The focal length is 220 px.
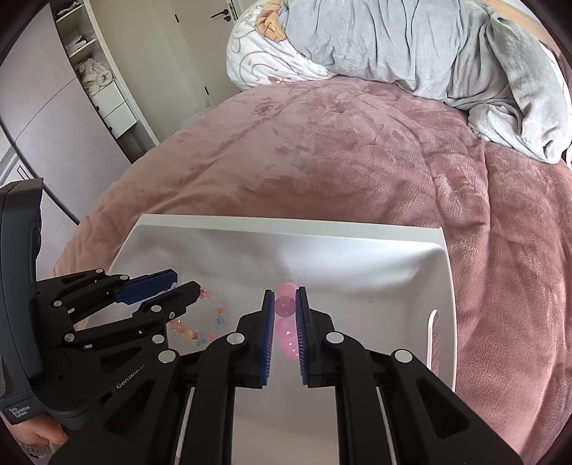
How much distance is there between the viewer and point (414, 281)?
0.535 feet

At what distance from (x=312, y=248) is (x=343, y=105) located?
0.440 m

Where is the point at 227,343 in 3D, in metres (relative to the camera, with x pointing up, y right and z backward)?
(-0.039, -0.021, -0.071)

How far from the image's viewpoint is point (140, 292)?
143 mm

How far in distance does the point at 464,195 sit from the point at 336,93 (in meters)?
0.423

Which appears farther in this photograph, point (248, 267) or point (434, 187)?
point (434, 187)

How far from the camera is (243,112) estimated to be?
484 mm

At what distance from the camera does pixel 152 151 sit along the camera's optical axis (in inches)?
17.16

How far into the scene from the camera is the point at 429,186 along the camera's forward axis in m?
0.278

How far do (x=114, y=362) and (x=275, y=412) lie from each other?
0.519ft

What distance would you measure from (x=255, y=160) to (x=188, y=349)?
0.304 metres

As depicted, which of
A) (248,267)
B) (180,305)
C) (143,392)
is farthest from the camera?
(248,267)

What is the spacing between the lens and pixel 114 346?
73 millimetres

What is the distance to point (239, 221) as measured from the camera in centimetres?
17.5

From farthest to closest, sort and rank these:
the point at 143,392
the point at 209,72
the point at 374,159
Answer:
the point at 209,72
the point at 374,159
the point at 143,392

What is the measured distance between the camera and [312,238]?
0.510ft

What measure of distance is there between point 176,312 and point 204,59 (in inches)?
90.77

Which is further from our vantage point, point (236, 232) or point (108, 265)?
point (108, 265)

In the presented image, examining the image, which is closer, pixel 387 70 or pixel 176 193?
pixel 176 193

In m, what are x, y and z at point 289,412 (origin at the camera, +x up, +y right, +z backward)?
(-0.167, 0.003, -0.157)

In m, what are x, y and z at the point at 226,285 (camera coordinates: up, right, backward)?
(-0.061, -0.070, -0.247)

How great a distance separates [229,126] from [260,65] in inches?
11.74

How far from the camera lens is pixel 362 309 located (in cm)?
20.4
